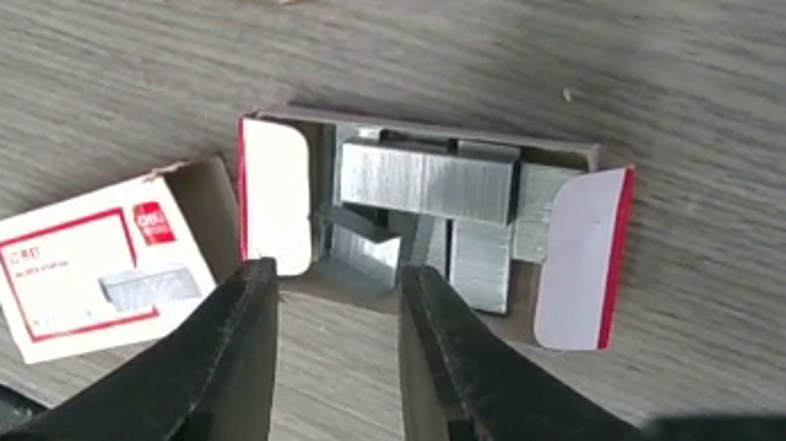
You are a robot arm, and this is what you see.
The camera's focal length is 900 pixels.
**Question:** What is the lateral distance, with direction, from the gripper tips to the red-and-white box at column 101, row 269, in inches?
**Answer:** 2.2 to the left

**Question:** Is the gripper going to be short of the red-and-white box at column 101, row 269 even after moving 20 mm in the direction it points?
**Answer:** yes

